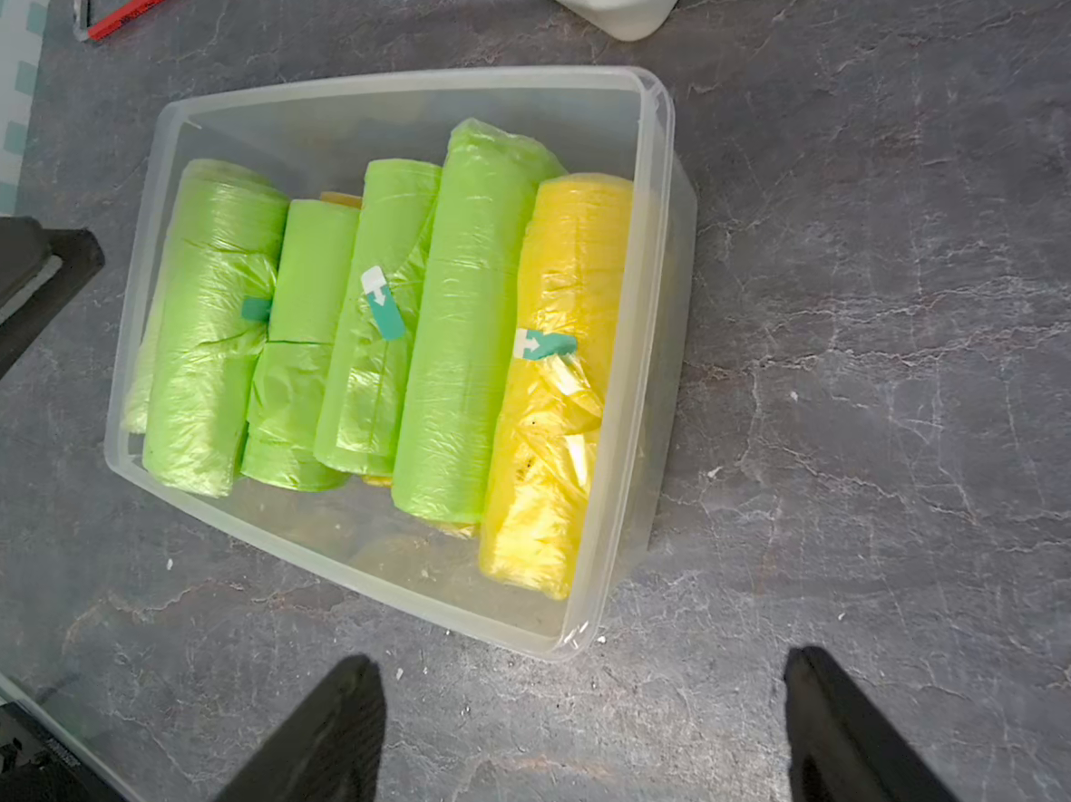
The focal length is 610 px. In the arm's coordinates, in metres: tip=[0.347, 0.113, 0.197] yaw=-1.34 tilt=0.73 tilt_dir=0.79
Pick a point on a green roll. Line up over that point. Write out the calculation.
Green roll: at (496, 163)
Spot straight below the gripper: (768, 541)
Offset right in the image ≈ -0.082 m
Offset up in the image ≈ 0.139 m
Image right, in the arm's axes = (cos(yaw), sin(yaw)) = (cos(-1.34), sin(-1.34)) = (0.229, -0.973)
Image up, in the arm's axes = (-sin(yaw), cos(yaw)) = (0.973, 0.229)
Move = offset right × image right + offset up × image up = -0.082 × (0.229, -0.973) + 0.139 × (0.973, 0.229) = (0.116, 0.112) m
Target = tip + move = (0.347, 0.113) + (0.116, 0.112) = (0.463, 0.225) m
Distance to move = √(0.116² + 0.112²) = 0.161 m
Lined up already (within 0.02 m)? 0.161 ≥ 0.02, so no
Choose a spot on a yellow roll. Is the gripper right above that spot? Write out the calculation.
Yellow roll: at (575, 239)
Spot straight below the gripper: (768, 541)
Offset right in the image ≈ -0.047 m
Offset up in the image ≈ 0.105 m
Image right, in the arm's axes = (cos(yaw), sin(yaw)) = (cos(-1.34), sin(-1.34)) = (0.229, -0.973)
Image up, in the arm's axes = (-sin(yaw), cos(yaw)) = (0.973, 0.229)
Move = offset right × image right + offset up × image up = -0.047 × (0.229, -0.973) + 0.105 × (0.973, 0.229) = (0.091, 0.070) m
Target = tip + move = (0.347, 0.113) + (0.091, 0.070) = (0.438, 0.183) m
Distance to move = √(0.091² + 0.070²) = 0.115 m
Lined up (within 0.02 m)? 0.115 ≥ 0.02, so no
